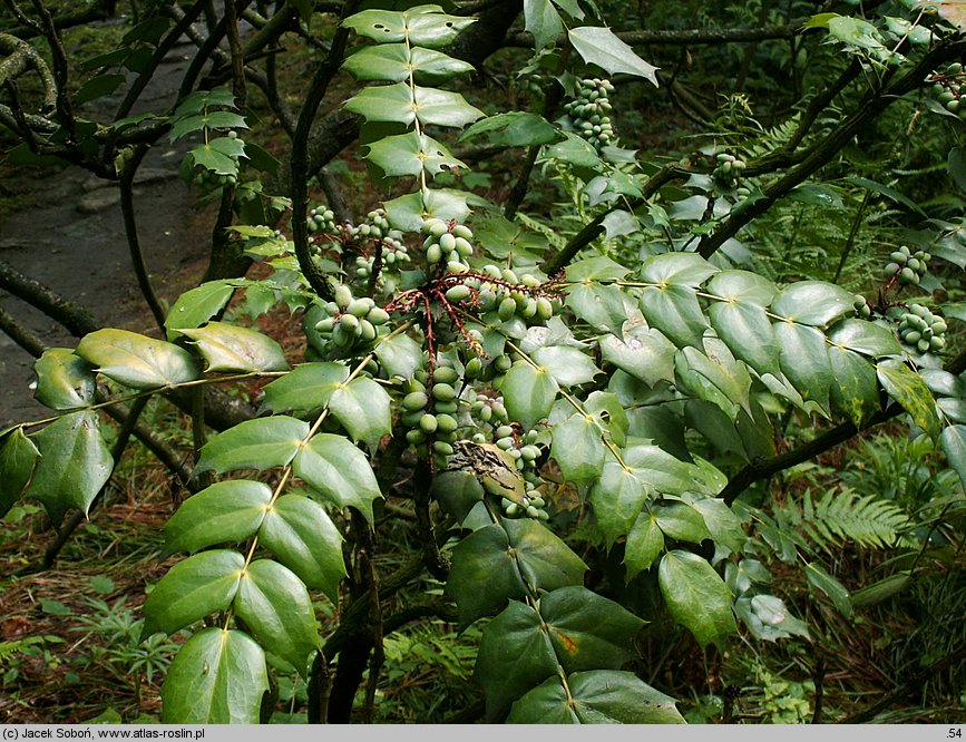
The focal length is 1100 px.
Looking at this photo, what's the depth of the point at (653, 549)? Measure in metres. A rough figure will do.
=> 0.94 metres
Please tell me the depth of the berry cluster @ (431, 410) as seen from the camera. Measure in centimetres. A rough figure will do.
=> 90 centimetres
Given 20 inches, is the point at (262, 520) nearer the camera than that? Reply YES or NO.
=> NO
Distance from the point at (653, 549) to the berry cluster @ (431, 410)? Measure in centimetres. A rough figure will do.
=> 22 centimetres
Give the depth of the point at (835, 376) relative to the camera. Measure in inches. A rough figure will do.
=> 38 inches
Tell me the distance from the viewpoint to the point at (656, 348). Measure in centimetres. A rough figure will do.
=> 98 centimetres
